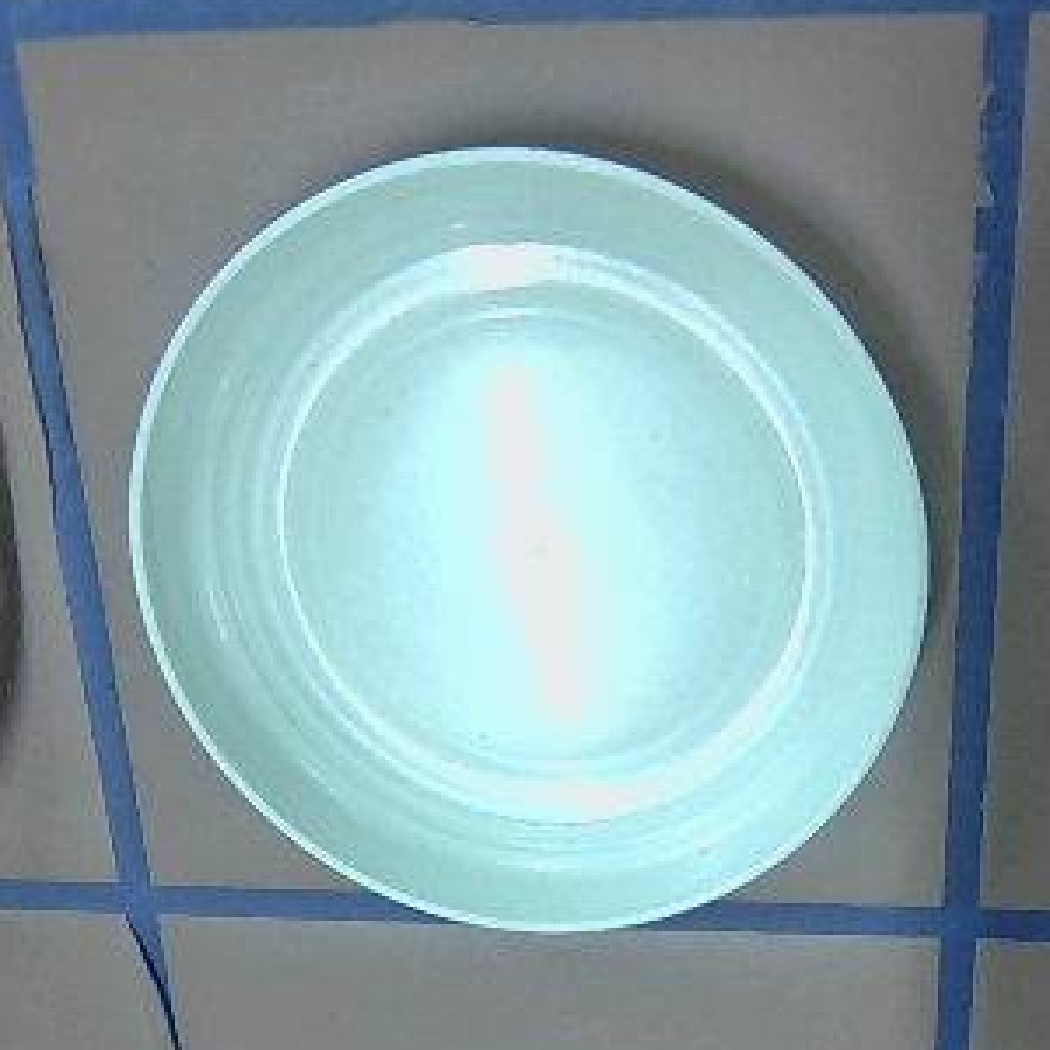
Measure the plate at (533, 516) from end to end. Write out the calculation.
Actual span ≈ 19.5 cm
Opposite edges: (134, 539), (925, 539)
Apparent span = 925 − 134 = 791 px
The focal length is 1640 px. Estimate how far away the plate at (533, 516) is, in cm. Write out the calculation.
Depth = focal length × actual span / apparent span = 1640 × 19.5 / 791 = 40.4 cm
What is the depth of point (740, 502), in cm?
40.4
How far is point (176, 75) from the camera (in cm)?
38.5
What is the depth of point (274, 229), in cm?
37.1
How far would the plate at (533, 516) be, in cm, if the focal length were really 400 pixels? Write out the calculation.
Depth = focal length × actual span / apparent span = 400 × 19.5 / 791 = 9.9 cm
